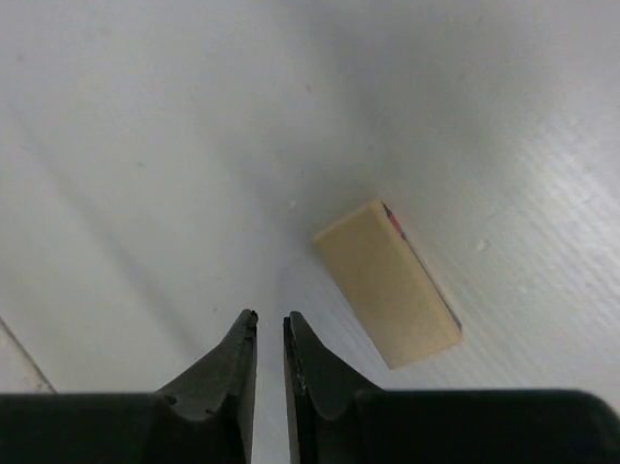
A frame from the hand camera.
forward gap from the gripper tips along the tool axis to the brown block seen at (353, 263): 1.9 cm.
the brown block seen at (353, 263) left/right of gripper: Right.
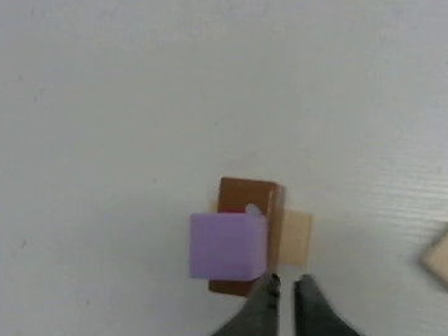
forward gap from the gripper tips along the tool axis to the dark brown block seen at (239, 191): 9.2 cm.
the dark brown block seen at (239, 191) left/right of gripper: Left.
